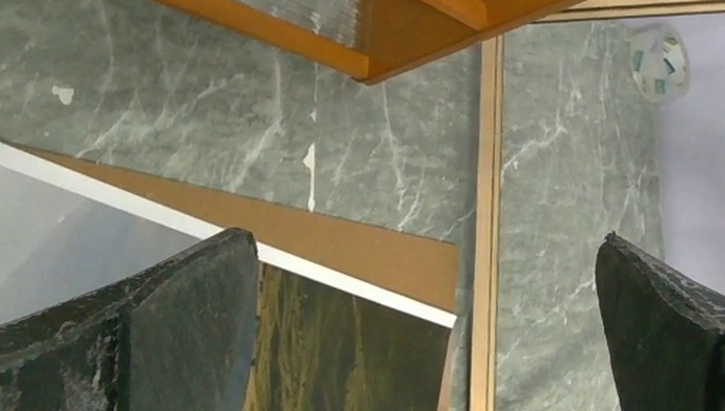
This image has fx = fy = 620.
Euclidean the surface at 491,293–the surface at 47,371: 53.2 centimetres.
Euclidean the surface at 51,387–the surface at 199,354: 4.4 centimetres.
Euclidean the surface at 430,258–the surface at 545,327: 13.1 centimetres.
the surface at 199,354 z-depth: 12.3 centimetres.
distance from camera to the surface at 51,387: 8.0 centimetres.
